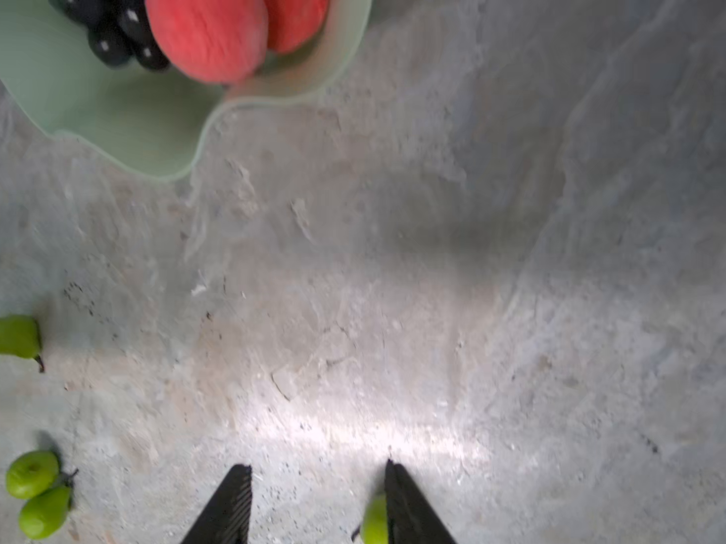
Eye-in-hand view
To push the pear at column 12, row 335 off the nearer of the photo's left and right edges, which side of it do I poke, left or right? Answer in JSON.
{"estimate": "right"}
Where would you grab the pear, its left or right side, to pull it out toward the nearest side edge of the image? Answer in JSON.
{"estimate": "left"}
